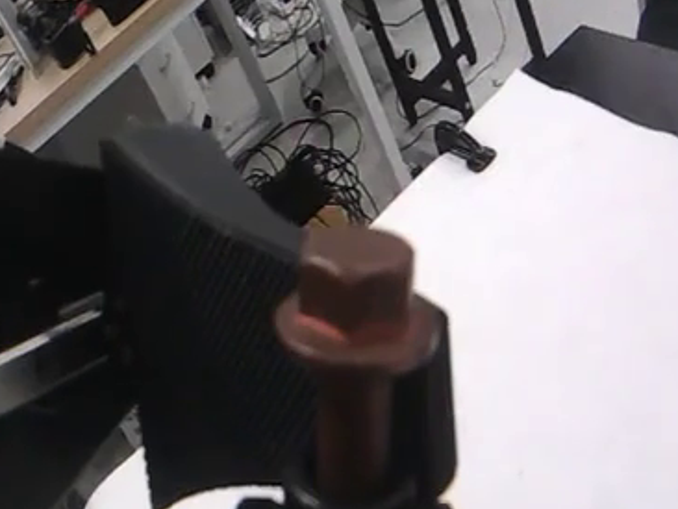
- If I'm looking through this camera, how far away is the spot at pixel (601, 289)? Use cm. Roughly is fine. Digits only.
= 50
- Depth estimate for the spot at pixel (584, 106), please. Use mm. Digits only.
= 623
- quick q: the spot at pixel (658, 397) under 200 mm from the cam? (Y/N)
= N
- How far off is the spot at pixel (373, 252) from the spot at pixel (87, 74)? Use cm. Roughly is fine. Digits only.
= 115
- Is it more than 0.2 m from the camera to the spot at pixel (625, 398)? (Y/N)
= Y
